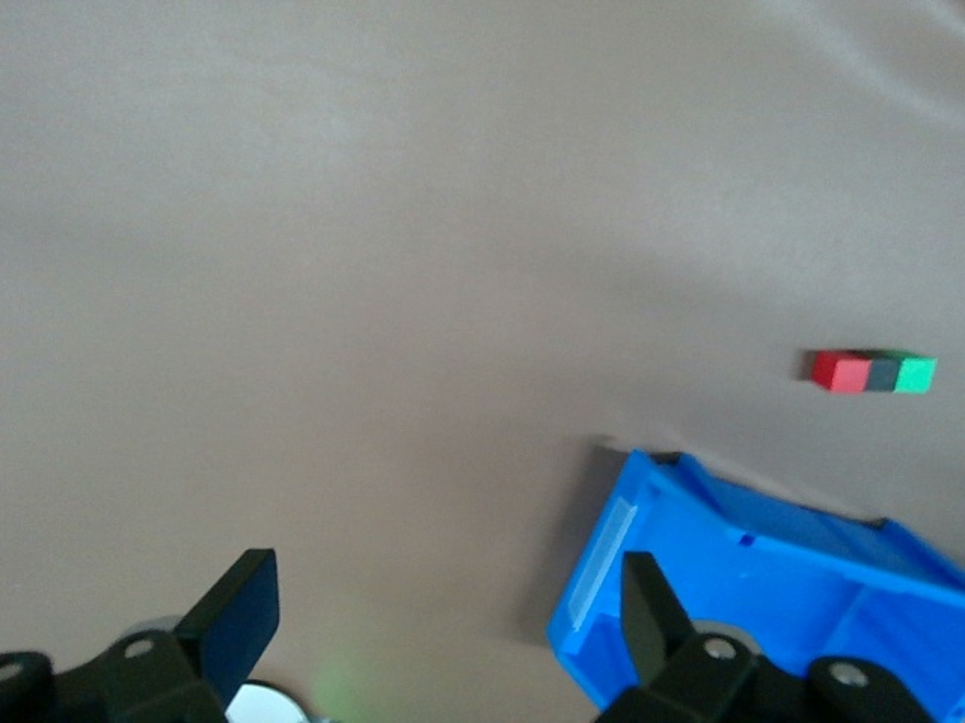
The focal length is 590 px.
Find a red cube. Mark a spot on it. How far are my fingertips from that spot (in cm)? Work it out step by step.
Where the fingertips would meet: at (450, 588), depth ≈ 16.4 cm
Red cube: at (842, 372), depth ≈ 56.7 cm
Forward = object depth − fingertip depth = 56.7 − 16.4 = 40.3 cm
Right of the fingertips ≈ 35.7 cm
Down from the fingertips ≈ -5.8 cm
Distance = √(forward² + right² + down²) = √(40.3² + 35.7² + (-5.8)²) = 54.1 cm
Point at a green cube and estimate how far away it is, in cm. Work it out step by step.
Location: (915, 372)
Edges: (911, 353), (911, 392)
Size in pixels = 392 − 353 = 39 px
Real size ≈ 3.9 cm
Depth = focal length × real size / size in pixels = 590 × 3.9 / 39 = 59.0 cm
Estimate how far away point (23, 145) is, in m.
0.511
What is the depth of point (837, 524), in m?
0.613
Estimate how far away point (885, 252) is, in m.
0.563
